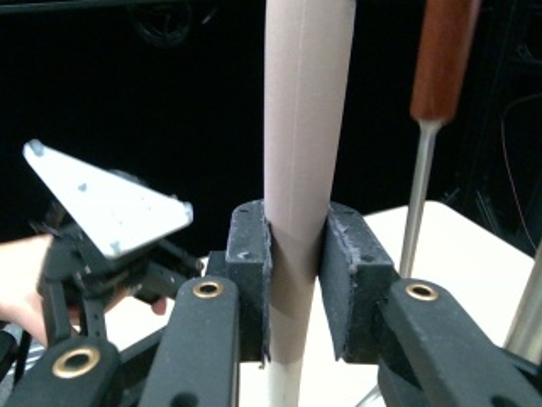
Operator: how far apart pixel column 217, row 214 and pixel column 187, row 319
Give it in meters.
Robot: approx. 1.148 m
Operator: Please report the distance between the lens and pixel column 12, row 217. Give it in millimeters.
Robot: approx. 991 mm
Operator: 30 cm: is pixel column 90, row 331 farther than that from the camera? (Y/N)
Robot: N
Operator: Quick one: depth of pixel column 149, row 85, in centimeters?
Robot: approx. 94.4 cm
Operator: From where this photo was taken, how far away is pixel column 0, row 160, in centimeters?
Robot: approx. 91.3 cm
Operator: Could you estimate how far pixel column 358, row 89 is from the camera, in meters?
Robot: approx. 1.150 m
